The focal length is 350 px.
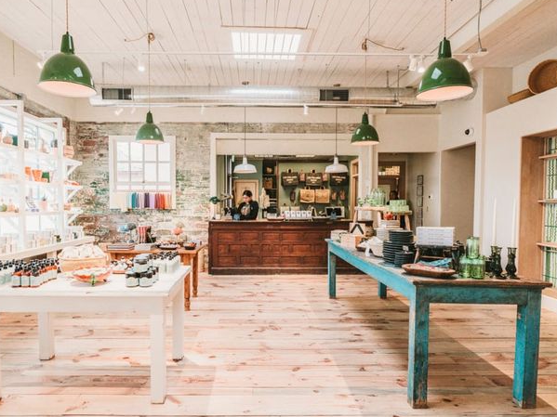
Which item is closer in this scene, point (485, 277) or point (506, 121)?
point (485, 277)

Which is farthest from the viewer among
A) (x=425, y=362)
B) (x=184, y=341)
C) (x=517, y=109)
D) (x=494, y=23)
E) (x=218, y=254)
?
(x=218, y=254)

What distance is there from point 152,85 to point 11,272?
19.0ft

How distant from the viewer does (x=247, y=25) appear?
5513mm

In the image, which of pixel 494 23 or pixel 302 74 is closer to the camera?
pixel 494 23

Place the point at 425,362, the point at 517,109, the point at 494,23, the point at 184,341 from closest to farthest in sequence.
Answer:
the point at 425,362 → the point at 184,341 → the point at 494,23 → the point at 517,109

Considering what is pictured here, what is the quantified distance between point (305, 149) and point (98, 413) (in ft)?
24.8

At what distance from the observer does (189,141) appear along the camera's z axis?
8.72 m

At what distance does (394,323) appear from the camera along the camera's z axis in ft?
14.9

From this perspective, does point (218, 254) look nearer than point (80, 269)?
No

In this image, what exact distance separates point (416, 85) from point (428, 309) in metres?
6.77

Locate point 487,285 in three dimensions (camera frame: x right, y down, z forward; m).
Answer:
(1.55, 0.58, 2.71)

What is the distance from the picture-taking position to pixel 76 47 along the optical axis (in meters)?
6.17

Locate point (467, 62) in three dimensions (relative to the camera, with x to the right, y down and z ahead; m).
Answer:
(2.75, -2.13, 5.37)

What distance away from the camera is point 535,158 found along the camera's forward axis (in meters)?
6.06

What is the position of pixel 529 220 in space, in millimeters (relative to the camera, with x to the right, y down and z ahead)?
(4123, 205, 6059)

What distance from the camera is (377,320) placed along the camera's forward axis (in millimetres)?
4641

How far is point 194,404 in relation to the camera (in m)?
2.62

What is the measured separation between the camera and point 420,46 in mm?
6528

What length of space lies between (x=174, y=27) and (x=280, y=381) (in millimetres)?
5324

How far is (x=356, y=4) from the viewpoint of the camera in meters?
5.04

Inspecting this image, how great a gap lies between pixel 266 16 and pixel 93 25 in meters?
2.73

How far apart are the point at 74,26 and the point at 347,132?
20.4 feet
